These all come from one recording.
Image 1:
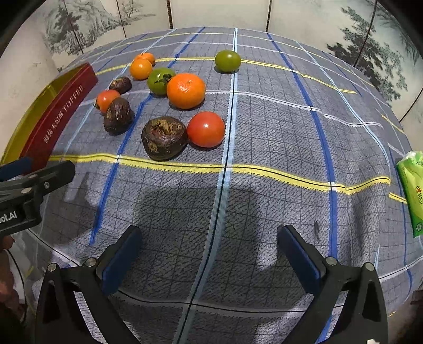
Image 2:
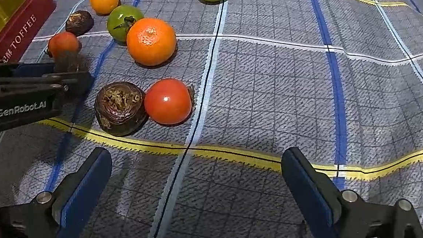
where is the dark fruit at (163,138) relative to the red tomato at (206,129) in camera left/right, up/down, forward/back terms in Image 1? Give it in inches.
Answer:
left 1.3, down 0.2, back 0.0
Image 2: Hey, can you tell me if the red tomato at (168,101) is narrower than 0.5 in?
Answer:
No.
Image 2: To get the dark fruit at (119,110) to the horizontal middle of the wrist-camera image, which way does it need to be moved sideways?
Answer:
right
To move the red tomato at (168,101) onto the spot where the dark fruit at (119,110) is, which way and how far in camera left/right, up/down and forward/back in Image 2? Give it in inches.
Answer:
left 1.3, down 0.2, forward 0.2
